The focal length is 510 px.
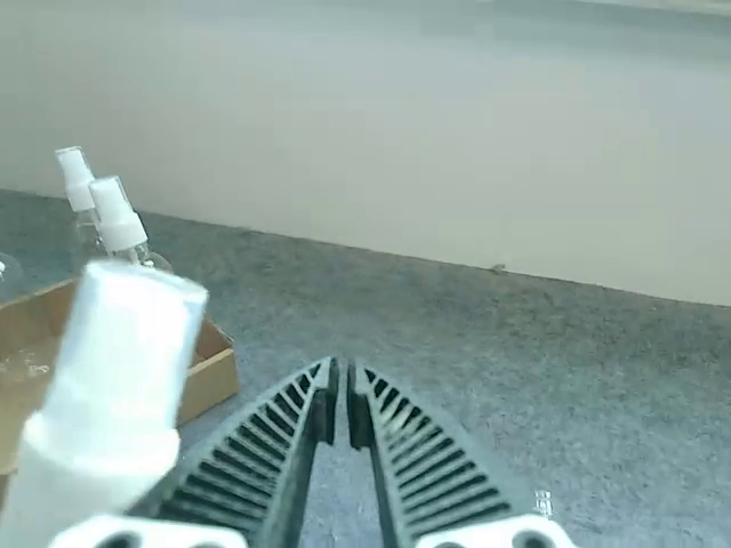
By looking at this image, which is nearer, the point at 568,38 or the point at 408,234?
the point at 568,38

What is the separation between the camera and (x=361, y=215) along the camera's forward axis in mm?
503

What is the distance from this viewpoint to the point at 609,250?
1.499ft

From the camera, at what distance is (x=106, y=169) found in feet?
1.811

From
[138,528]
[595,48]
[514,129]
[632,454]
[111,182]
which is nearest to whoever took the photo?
[138,528]

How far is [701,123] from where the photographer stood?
384 mm

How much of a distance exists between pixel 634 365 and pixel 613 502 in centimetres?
12.6

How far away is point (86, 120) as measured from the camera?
1.723ft

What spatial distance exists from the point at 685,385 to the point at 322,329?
278mm

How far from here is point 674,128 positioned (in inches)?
15.40

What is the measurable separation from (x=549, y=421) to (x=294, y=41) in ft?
1.165

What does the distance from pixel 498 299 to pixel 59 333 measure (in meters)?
0.358

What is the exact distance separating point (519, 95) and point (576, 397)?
0.234 meters

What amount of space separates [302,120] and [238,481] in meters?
0.417

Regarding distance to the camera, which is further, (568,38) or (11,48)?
(11,48)

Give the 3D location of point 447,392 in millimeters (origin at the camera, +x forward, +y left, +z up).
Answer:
(371, -49, -85)

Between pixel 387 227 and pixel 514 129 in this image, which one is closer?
pixel 514 129

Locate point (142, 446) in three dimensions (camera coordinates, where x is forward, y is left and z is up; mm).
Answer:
(86, 39, -29)

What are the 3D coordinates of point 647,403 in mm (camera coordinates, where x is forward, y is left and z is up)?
(368, -191, -92)

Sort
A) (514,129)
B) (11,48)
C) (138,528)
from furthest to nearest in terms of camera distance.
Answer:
(11,48) > (514,129) > (138,528)

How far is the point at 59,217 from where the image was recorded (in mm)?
549

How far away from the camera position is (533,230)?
1.524 feet

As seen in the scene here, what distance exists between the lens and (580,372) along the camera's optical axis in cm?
39.1
